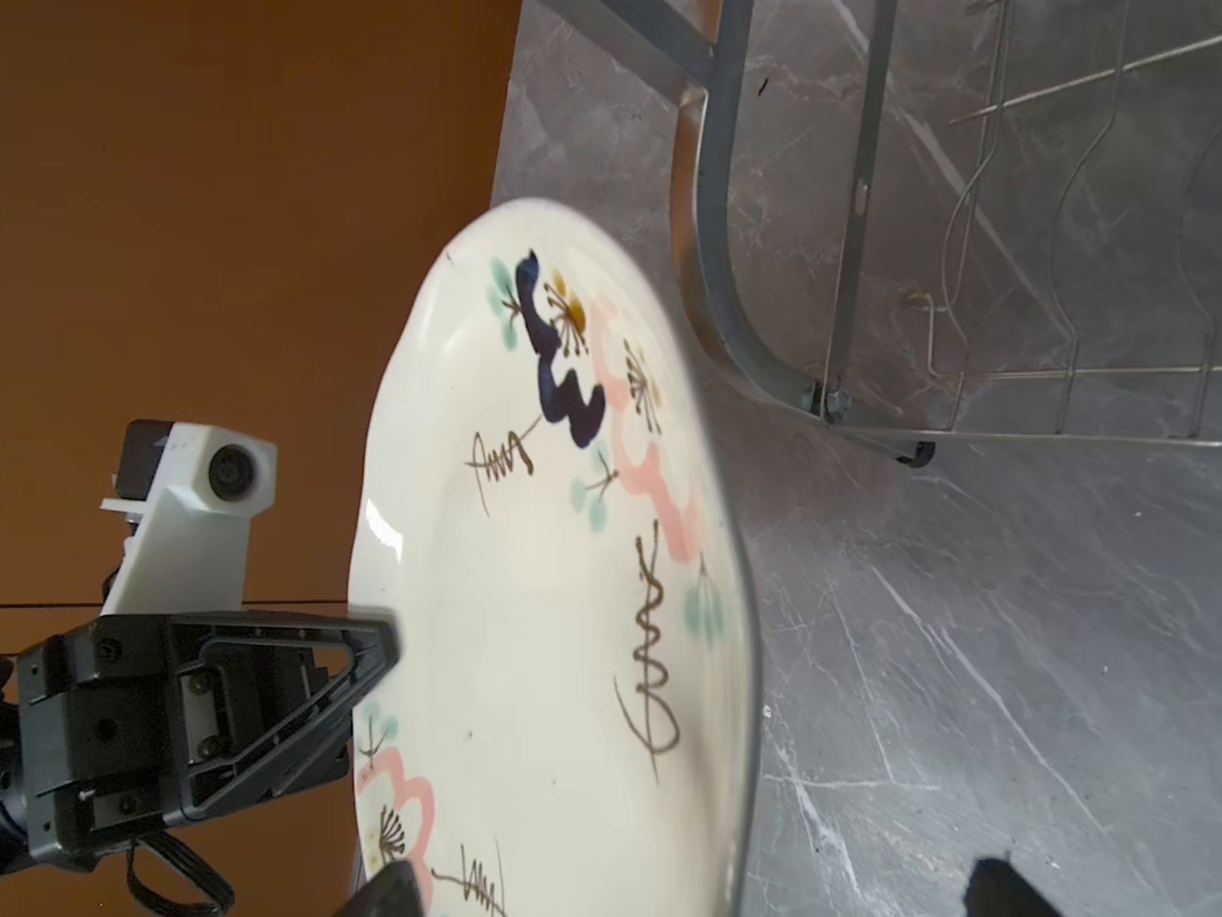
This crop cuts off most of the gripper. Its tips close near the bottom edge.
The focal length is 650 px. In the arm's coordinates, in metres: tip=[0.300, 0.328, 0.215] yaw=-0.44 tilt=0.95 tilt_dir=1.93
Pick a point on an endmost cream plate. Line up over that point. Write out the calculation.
Endmost cream plate: at (557, 731)
Spot straight below the gripper: (713, 882)
Offset right in the picture ≈ -0.066 m
Offset up in the picture ≈ 0.011 m
Picture right, in the arm's axes = (cos(yaw), sin(yaw)) = (cos(-0.44), sin(-0.44)) = (0.905, -0.426)
Picture up, in the arm's axes = (-sin(yaw), cos(yaw)) = (0.426, 0.905)
Move = offset right × picture right + offset up × picture up = -0.066 × (0.905, -0.426) + 0.011 × (0.426, 0.905) = (-0.055, 0.038) m
New position = tip + move = (0.300, 0.328) + (-0.055, 0.038) = (0.245, 0.366) m
Length of the move = √((-0.055)² + 0.038²) = 0.067 m
Lined up to begin with (within 0.02 m)? 0.067 ≥ 0.02, so no
